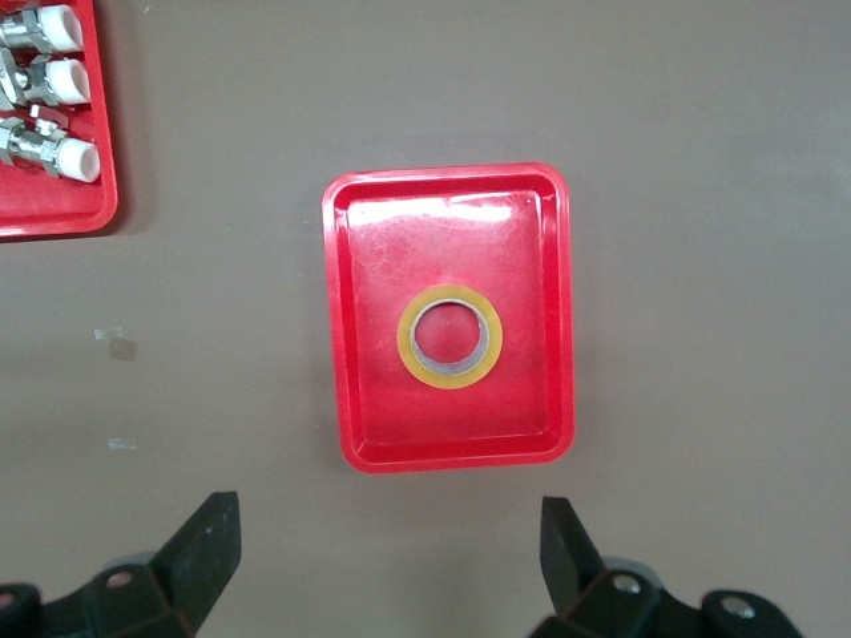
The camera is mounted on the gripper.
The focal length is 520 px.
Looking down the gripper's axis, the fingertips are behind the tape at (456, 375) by 15.1 inches.
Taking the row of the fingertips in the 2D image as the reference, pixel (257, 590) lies below it.
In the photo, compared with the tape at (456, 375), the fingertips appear lower.
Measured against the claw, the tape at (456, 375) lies right.
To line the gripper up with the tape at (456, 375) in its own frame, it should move 1.7 inches right and 1.7 inches down.
